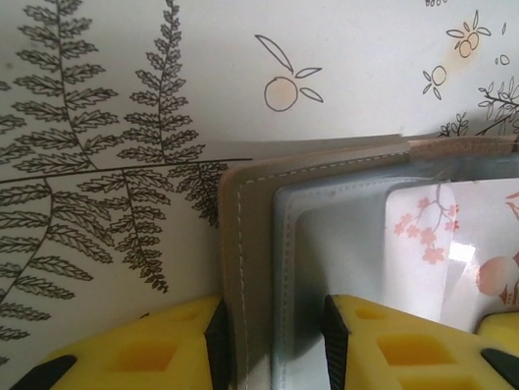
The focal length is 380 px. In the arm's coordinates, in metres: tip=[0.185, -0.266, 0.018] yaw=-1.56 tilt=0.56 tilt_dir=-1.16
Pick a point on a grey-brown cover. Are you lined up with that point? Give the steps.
Grey-brown cover: at (253, 231)
Spot straight below the gripper: (278, 311)
Offset right in the picture ≈ -0.007 m
Offset up in the picture ≈ 0.023 m
Picture right, in the arm's axes = (cos(yaw), sin(yaw)) = (cos(-1.56), sin(-1.56)) = (0.011, -1.000)
Picture up, in the arm's axes = (-sin(yaw), cos(yaw)) = (1.000, 0.011)
Move = offset right × picture right + offset up × picture up = -0.007 × (0.011, -1.000) + 0.023 × (1.000, 0.011) = (0.023, 0.007) m
Target = tip + move = (0.185, -0.266) + (0.023, 0.007) = (0.208, -0.259) m
Distance to move = √(0.023² + 0.007²) = 0.024 m
Lined up (within 0.02 m)? 0.024 ≥ 0.02, so no
